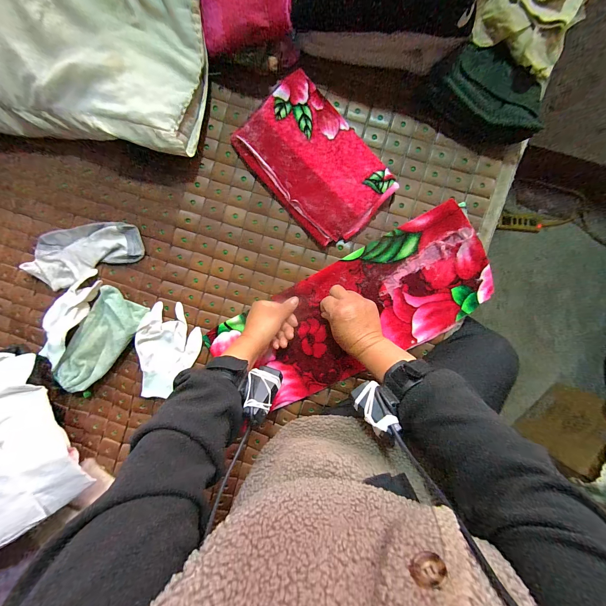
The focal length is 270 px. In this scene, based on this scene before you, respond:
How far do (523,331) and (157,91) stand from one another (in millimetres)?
1426

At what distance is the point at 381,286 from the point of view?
437 mm

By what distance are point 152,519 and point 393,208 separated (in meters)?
0.478

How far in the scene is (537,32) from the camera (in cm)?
34.0

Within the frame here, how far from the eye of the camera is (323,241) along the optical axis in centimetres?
43.3

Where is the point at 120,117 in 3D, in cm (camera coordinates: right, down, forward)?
(-25.6, -25.9, 37.3)

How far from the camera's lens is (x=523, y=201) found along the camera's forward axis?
110.0 centimetres

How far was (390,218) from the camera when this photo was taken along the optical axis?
1.459 feet

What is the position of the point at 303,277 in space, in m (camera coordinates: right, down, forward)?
(0.000, -0.044, 0.461)

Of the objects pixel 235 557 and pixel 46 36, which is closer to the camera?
pixel 235 557

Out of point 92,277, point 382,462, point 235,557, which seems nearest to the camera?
point 235,557

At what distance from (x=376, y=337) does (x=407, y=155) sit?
305 millimetres

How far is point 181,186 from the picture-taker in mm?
452

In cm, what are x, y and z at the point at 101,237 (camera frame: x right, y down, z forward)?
(-35.2, -11.4, 46.5)

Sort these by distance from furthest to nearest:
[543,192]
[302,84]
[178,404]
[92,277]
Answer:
1. [543,192]
2. [92,277]
3. [302,84]
4. [178,404]

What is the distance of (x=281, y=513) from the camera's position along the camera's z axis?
0.629 feet

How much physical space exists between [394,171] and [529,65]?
0.640 feet

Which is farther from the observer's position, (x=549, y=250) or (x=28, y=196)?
(x=549, y=250)

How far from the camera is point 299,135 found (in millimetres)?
418

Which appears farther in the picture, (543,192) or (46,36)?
(543,192)

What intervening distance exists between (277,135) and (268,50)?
4.70 inches

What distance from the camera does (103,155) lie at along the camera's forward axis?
1.471 feet

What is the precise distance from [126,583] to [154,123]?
0.485 metres
